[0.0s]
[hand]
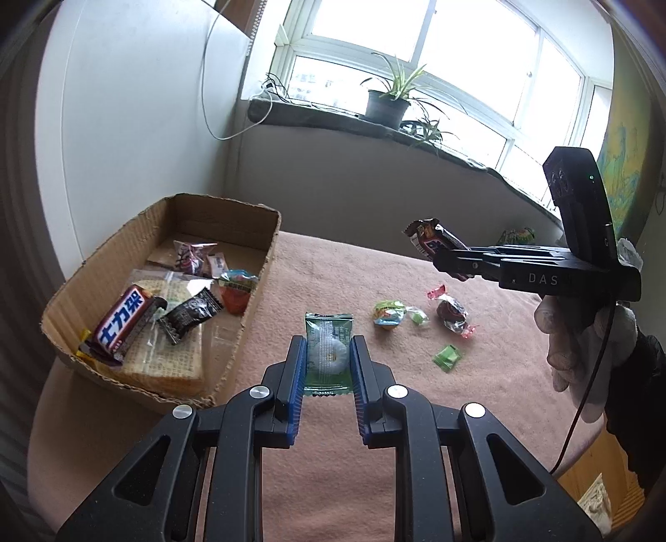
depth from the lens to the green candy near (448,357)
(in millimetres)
269 millimetres
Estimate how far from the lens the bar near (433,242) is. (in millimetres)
200 millimetres
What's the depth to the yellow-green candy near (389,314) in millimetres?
283 millimetres
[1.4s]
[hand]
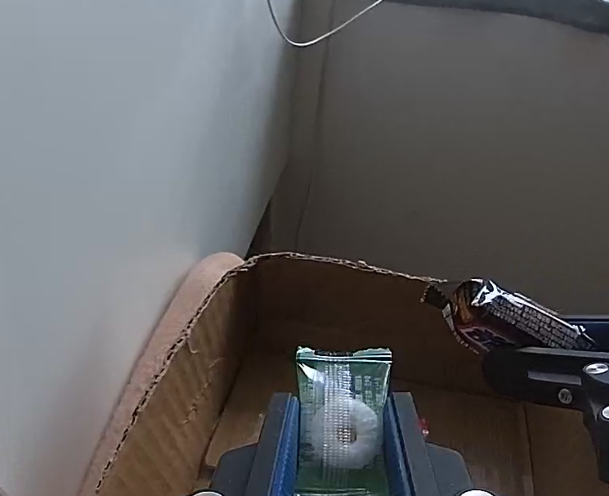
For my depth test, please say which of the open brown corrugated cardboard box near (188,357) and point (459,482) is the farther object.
the open brown corrugated cardboard box near (188,357)
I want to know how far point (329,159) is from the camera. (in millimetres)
732 millimetres
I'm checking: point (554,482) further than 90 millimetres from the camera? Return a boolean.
true
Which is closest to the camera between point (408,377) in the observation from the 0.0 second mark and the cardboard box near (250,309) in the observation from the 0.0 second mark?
the cardboard box near (250,309) in the observation from the 0.0 second mark
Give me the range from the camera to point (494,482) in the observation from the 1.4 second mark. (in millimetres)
209 millimetres
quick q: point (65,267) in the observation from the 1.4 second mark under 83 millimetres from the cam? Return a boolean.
false
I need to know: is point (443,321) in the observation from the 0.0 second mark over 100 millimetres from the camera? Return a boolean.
true
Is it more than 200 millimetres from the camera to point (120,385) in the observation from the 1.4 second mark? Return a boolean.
true
